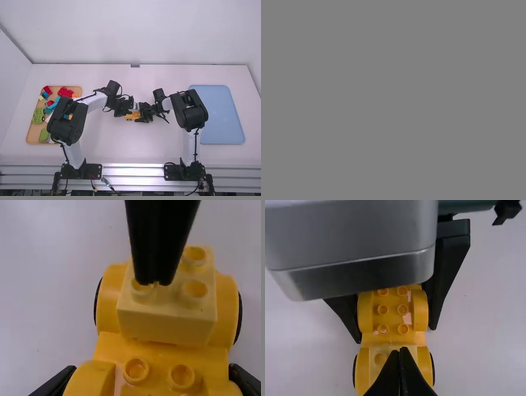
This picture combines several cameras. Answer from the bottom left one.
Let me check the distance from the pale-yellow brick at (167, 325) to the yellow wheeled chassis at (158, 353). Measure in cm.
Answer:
1.7 cm.
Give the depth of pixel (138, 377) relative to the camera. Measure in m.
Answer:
0.082 m.
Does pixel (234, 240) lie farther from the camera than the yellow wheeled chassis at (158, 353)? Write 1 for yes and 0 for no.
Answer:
1
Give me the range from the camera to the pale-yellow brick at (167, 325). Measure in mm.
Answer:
75 mm.
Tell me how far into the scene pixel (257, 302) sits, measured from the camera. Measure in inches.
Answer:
4.5 in.
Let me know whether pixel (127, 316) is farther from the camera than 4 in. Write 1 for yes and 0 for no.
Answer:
0
